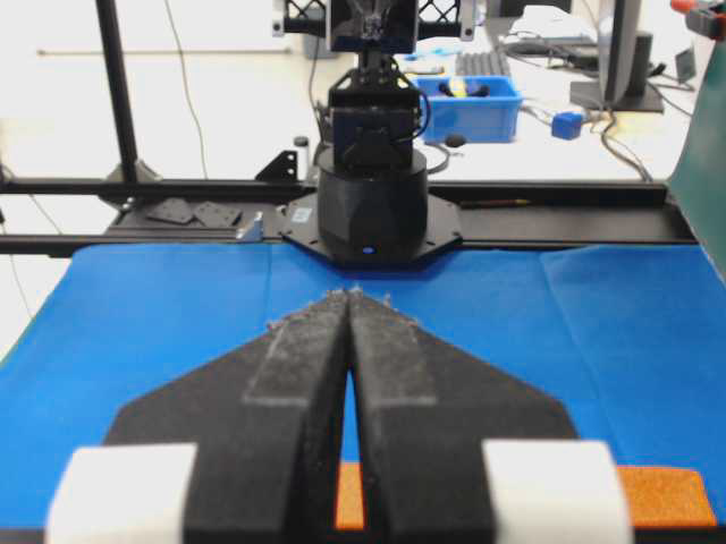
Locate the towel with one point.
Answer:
[669,494]

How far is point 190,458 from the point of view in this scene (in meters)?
0.08

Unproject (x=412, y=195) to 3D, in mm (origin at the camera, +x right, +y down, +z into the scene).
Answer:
(47, -76, 644)

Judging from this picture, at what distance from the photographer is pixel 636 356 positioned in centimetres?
51.9

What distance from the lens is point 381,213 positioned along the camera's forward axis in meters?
0.64

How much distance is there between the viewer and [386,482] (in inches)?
3.07

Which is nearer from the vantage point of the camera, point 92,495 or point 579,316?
point 92,495

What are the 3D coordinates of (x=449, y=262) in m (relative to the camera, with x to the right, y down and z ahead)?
(0.079, -0.018, 0.642)

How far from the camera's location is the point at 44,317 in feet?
1.88

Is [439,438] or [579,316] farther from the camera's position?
[579,316]

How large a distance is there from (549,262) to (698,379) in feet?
0.59

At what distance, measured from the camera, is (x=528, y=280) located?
0.61 metres

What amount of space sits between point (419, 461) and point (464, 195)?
0.74 metres

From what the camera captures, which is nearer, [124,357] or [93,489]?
[93,489]

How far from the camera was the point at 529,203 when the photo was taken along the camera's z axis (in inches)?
31.11

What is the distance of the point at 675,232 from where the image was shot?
2.381 ft
